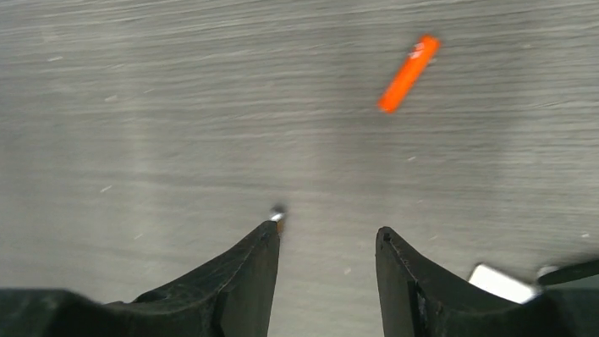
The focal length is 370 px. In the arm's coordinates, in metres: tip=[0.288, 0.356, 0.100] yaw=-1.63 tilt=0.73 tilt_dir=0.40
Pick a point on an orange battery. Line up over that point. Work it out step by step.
Orange battery: at (421, 54)
Going straight down, the gripper lands at: (376, 193)
Error right in the picture ~ 0.024 m
Error up in the picture ~ 0.077 m
Picture right, in the arm's axes = (cos(yaw), sin(yaw)) = (cos(-1.63), sin(-1.63)) = (-0.059, -0.998)
Picture up, in the arm's axes = (-sin(yaw), cos(yaw)) = (0.998, -0.059)
Move = error right * picture right + error up * picture up = 0.024 * (-0.059, -0.998) + 0.077 * (0.998, -0.059) = (0.075, -0.028) m
New position = tip + move = (0.288, 0.356) + (0.075, -0.028) = (0.363, 0.328) m
Length of the move = sqrt(0.075**2 + (-0.028)**2) = 0.080 m
Lined up before the move (within 0.02 m)? 0.080 >= 0.02, so no
